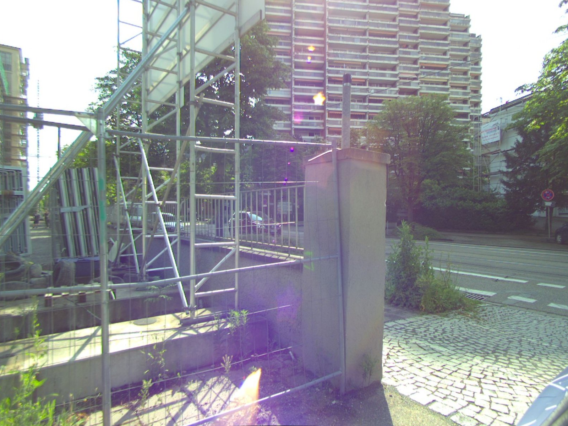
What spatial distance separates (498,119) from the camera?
34.5 meters

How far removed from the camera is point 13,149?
59.2 metres

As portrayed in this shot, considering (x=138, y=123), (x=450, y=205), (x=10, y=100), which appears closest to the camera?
(x=10, y=100)

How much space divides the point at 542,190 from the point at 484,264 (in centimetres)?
1571

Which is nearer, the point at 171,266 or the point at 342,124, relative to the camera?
the point at 342,124

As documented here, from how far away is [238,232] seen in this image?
4.54m

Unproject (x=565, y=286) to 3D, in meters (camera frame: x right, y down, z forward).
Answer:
(6.21, 1.56, 7.93)

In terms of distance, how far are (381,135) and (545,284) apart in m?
21.0

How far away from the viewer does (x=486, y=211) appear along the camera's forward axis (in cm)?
2620

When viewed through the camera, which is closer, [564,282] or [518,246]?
[564,282]

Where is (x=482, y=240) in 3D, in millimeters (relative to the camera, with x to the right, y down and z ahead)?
(11267, 1485, 20223)

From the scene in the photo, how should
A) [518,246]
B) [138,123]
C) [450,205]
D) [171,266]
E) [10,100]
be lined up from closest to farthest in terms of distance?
[10,100] < [138,123] < [171,266] < [518,246] < [450,205]

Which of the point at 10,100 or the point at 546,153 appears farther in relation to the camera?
the point at 546,153

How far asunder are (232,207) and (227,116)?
1243 mm

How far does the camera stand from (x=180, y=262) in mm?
5081

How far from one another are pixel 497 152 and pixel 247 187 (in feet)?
127

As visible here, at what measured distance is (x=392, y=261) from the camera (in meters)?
6.63

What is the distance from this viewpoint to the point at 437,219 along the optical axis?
95.2 feet

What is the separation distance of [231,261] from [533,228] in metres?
23.5

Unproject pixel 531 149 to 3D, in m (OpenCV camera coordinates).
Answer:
(15.54, -3.82, 22.38)

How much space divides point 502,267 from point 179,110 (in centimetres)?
1012

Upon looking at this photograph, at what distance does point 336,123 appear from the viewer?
3.11 metres

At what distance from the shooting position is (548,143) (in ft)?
63.8
